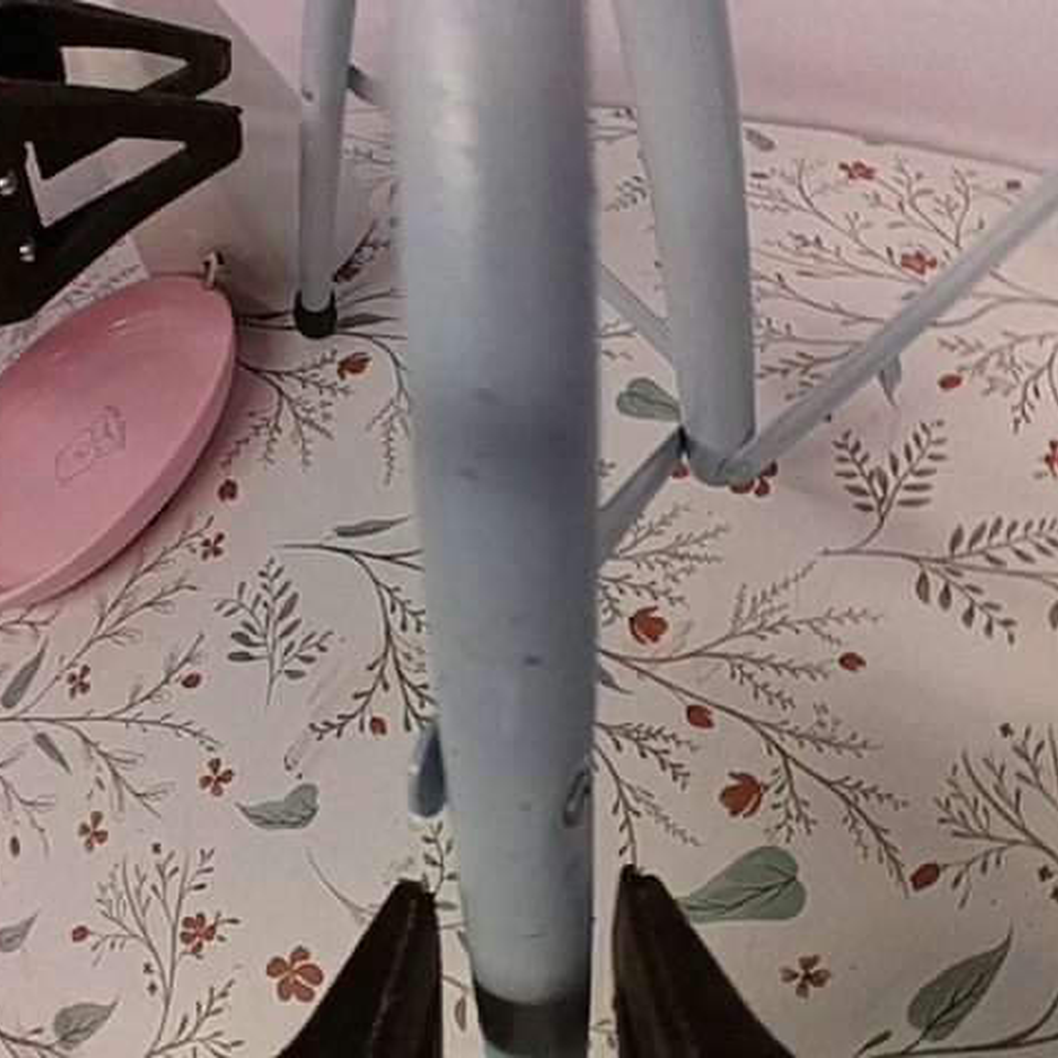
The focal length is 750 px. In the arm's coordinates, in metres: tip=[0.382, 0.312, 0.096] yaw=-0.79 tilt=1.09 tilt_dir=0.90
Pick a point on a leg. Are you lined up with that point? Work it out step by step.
Leg: at (492, 89)
Spot straight below the gripper: (526, 909)
Gap right in the image ≈ 0.020 m (as if seen from straight overhead; perspective puts the point's pixel left of the landing spot)
Gap up in the image ≈ 0.029 m
Image right, in the arm's axes = (cos(yaw), sin(yaw)) = (cos(-0.79), sin(-0.79)) = (0.704, -0.710)
Image up, in the arm's axes = (-sin(yaw), cos(yaw)) = (0.710, 0.704)
Move = gap right · image right + gap up · image up = 0.020 · (0.704, -0.710) + 0.029 · (0.710, 0.704) = (0.035, 0.006) m
Goal = tip + move = (0.382, 0.312) + (0.035, 0.006) = (0.417, 0.318) m
Length of the move = √(0.035² + 0.006²) = 0.036 m
Lined up (within 0.02 m)? 0.036 ≥ 0.02, so no
